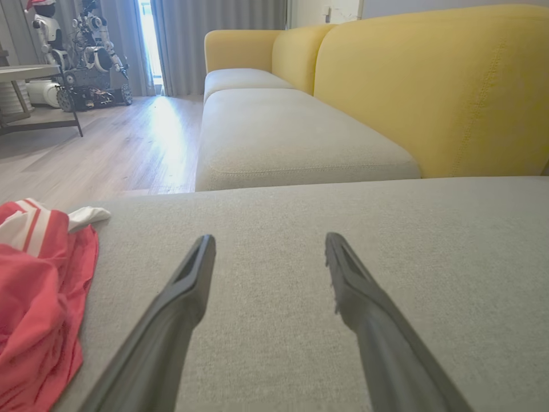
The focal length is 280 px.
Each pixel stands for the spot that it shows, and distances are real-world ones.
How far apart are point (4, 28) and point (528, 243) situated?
4263mm

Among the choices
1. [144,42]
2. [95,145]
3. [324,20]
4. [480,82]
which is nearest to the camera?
[480,82]

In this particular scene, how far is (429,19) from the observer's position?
0.766m

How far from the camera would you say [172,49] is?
127.81 inches

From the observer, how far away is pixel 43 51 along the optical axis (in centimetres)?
273.1

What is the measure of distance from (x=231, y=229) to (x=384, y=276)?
0.184 m

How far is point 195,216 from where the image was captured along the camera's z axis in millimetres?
383

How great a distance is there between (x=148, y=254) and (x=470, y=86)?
724 mm

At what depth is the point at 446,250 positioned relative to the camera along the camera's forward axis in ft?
1.029

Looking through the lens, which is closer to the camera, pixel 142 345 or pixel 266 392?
pixel 142 345

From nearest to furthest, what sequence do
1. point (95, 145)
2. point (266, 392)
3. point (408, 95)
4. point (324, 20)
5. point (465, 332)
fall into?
point (266, 392) → point (465, 332) → point (408, 95) → point (95, 145) → point (324, 20)

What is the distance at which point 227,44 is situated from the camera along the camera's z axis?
2.593m

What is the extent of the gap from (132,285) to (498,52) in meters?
0.781

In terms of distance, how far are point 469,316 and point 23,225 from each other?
42.3 cm

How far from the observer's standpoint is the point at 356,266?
87 millimetres

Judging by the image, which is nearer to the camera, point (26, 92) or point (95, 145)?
point (95, 145)

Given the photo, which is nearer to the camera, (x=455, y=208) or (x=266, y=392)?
(x=266, y=392)

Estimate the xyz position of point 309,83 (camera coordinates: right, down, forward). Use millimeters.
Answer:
(203, -716, 1663)

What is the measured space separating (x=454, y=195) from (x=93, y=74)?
341.8 centimetres

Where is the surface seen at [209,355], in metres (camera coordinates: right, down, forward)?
(-0.051, 0.116, 0.209)

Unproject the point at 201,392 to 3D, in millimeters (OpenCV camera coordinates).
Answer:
(-51, 131, 187)

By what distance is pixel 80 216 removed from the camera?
337 millimetres

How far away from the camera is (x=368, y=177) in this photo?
26.71 inches
